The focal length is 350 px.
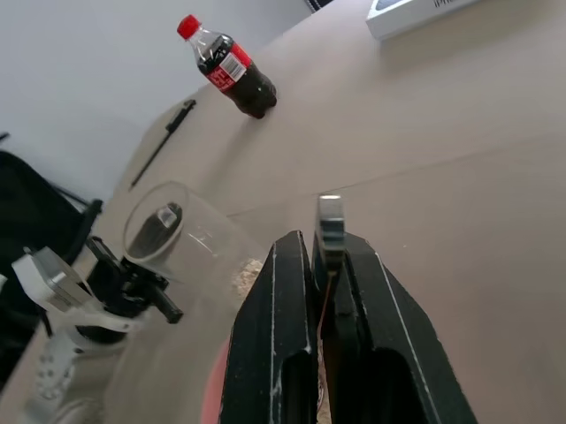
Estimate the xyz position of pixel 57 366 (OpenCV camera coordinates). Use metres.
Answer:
(-0.203, 0.141, 0.316)

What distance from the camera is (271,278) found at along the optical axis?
71 millimetres

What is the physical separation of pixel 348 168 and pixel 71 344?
0.986 feet

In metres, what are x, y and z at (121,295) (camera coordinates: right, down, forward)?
(-0.144, 0.076, 0.318)

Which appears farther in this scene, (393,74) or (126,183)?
(126,183)

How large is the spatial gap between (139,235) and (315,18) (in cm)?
46.7

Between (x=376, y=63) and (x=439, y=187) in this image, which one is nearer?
(x=439, y=187)

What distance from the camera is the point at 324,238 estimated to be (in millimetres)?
64

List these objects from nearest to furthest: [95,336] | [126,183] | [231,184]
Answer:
[95,336], [231,184], [126,183]

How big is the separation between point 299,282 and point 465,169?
22.0cm

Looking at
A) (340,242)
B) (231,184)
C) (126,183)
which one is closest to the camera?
(340,242)

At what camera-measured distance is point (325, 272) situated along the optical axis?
6.6cm

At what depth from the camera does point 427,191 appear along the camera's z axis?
25.5cm

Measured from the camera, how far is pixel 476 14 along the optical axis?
320 mm

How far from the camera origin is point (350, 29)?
18.29 inches

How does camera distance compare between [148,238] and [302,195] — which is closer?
[148,238]

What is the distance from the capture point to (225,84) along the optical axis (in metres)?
0.465

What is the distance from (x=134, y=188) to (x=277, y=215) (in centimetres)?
48.5

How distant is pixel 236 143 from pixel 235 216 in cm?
14.9

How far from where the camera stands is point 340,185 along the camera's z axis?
32.0cm

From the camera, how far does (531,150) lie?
0.219 m

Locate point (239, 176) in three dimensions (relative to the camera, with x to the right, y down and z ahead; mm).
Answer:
(-52, -48, 461)

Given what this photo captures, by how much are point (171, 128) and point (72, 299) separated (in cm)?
53.5
